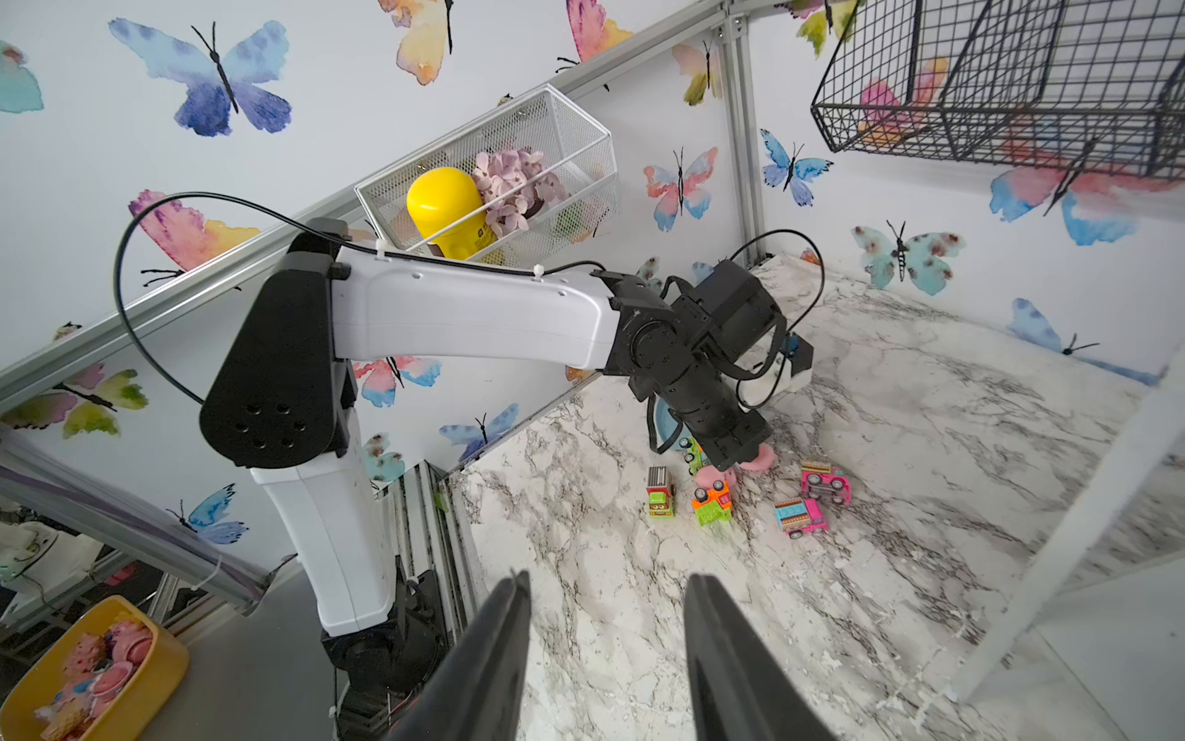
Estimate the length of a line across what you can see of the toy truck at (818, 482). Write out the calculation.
Real span ~ 4.8 cm
Opposite edges: (802, 482), (849, 482)
Span in the image = 849 - 802 = 47 px
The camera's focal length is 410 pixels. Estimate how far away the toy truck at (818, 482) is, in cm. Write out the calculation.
Distance = focal length * real span / span in the image = 410 * 4.8 / 47 = 41.9 cm
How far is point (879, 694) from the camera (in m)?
0.337
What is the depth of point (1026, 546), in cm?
36.9
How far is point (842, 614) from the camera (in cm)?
38.1
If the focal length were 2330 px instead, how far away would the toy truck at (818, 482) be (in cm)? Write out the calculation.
Distance = focal length * real span / span in the image = 2330 * 4.8 / 47 = 238.0 cm
